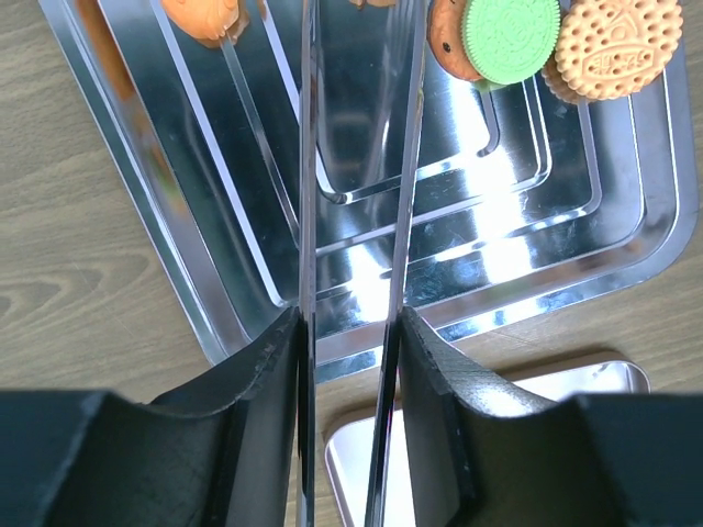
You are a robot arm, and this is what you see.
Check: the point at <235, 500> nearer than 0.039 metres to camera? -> No
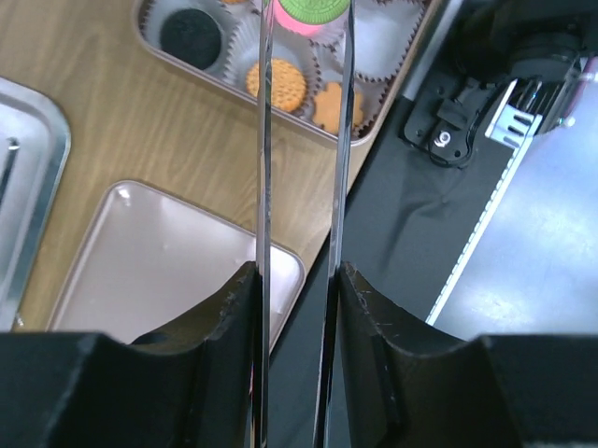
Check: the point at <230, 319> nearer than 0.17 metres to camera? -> Yes
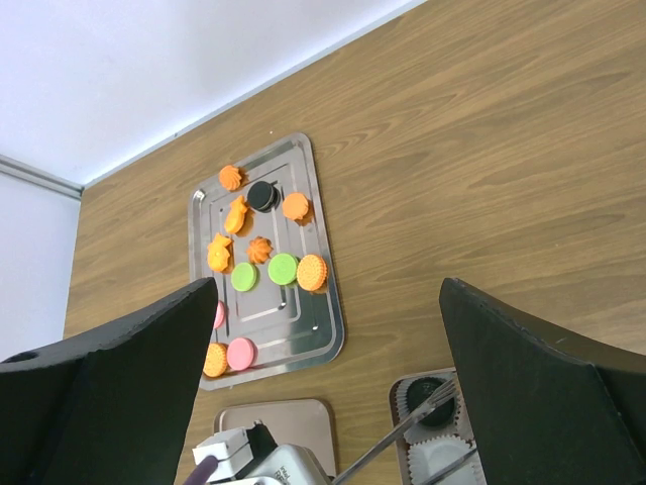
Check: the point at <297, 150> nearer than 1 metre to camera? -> Yes
